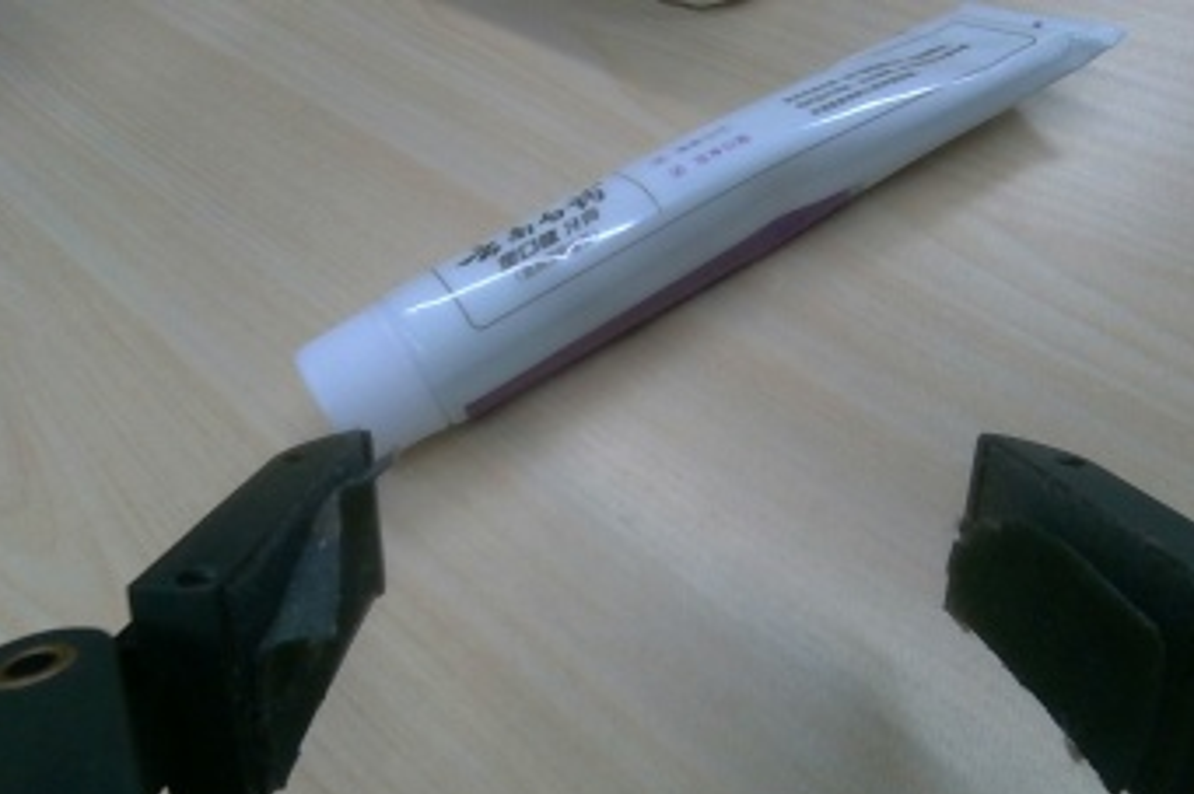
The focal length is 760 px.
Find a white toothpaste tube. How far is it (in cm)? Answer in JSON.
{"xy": [589, 267], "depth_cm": 14.9}
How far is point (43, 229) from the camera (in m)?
0.214
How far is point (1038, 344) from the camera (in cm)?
15.9
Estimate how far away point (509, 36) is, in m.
0.234
